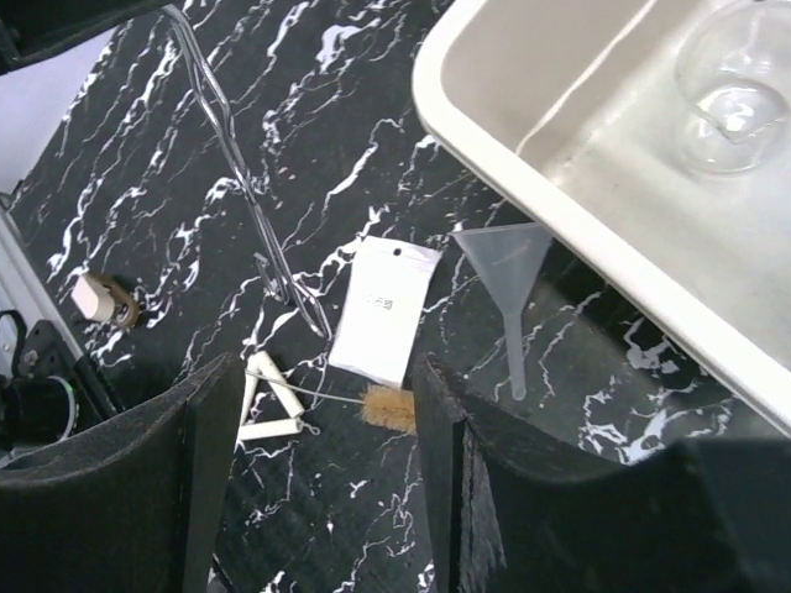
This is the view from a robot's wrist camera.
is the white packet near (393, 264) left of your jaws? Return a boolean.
false
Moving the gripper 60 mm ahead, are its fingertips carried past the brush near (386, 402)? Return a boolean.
false
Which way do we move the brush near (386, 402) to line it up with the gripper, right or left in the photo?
left
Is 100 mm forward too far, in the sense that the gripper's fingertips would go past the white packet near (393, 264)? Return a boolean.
false
